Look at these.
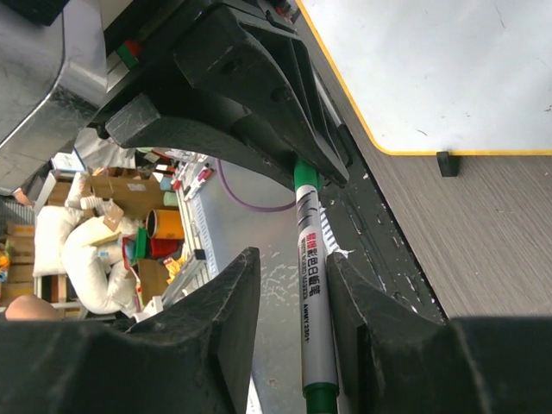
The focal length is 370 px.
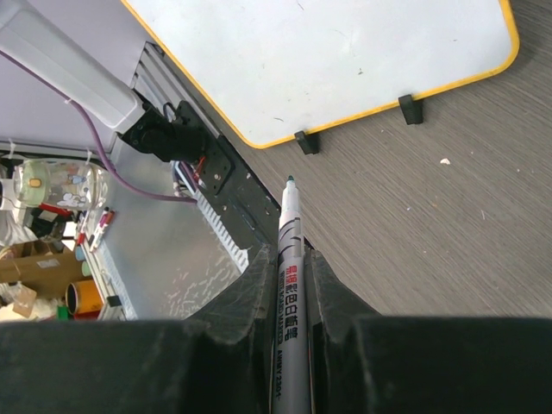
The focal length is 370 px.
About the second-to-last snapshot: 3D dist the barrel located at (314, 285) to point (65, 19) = 9.7cm.
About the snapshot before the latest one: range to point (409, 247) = 47.2cm.
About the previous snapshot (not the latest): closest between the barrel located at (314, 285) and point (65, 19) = Point (65, 19).
